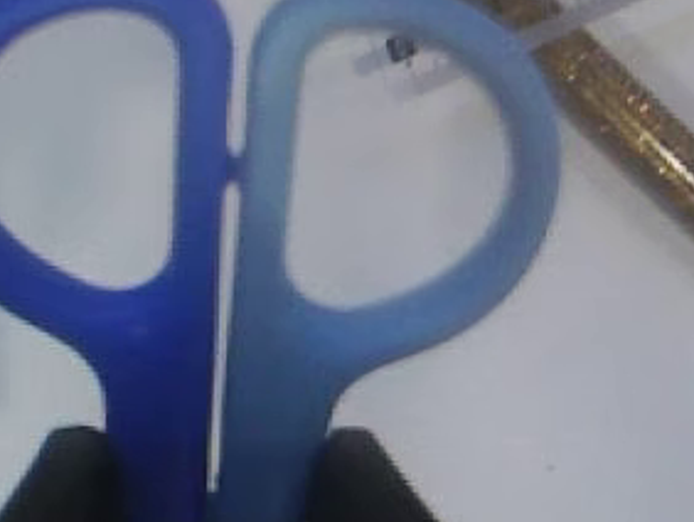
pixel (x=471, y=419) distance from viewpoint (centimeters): 27.0
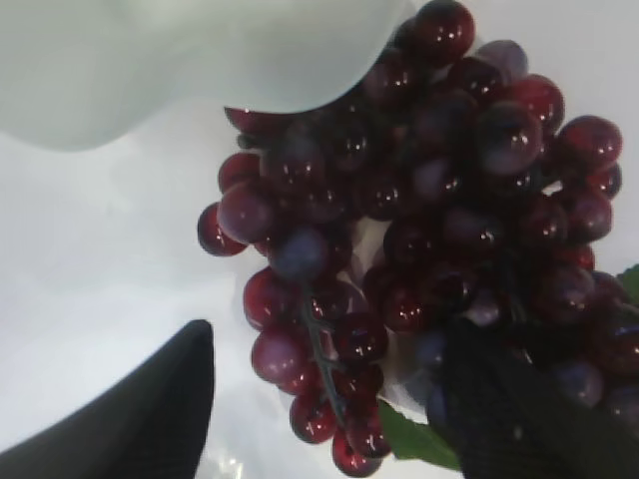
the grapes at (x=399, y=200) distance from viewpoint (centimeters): 14.3
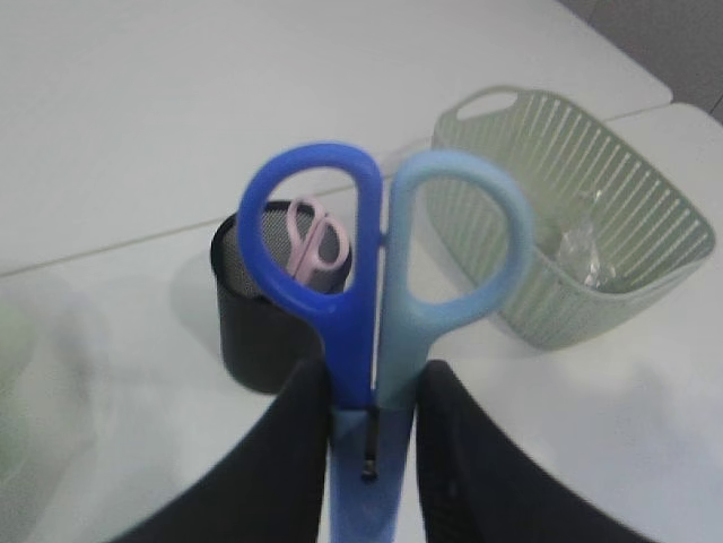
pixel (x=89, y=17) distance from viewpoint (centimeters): 64.1
